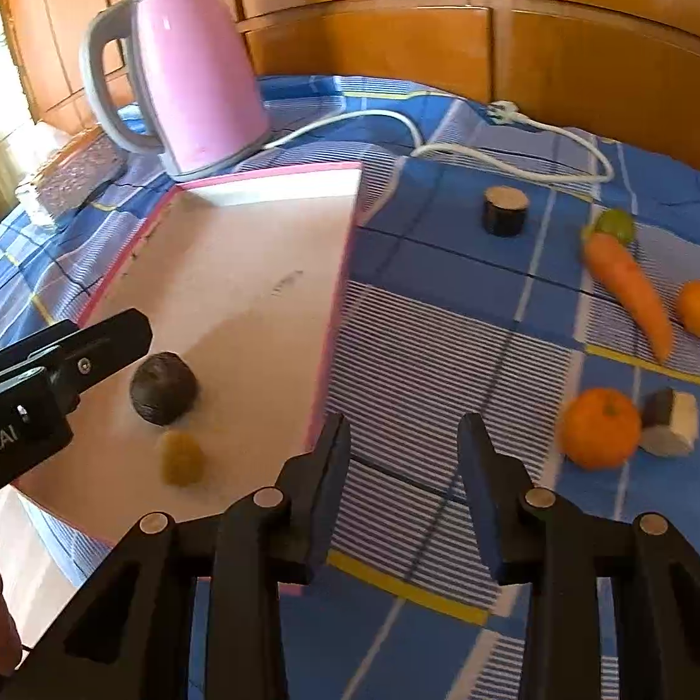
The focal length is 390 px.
If the dark stub were moved to exactly where the yellow-green fruit located at x=181, y=457 is, would it look bigger in the photo? yes
To make 'the dark stub is ___ the camera than the yellow-green fruit located at x=181, y=457' false, which would you put in the blank, closer to or farther from? closer to
If someone at the camera is told to take the rightmost of the two, which do they pick, the dark stub or the yellow-green fruit located at x=181, y=457? the dark stub
If you covered the left half of this photo with your hand, would most of the yellow-green fruit located at x=181, y=457 still be visible? no
If you listed the objects in the order a Hebrew reader scans a line, which comes first, the carrot or the dark fruit located at x=163, y=389? the carrot
Which of the dark fruit located at x=163, y=389 or the carrot does not have the other one to its right, from the camera's view? the carrot
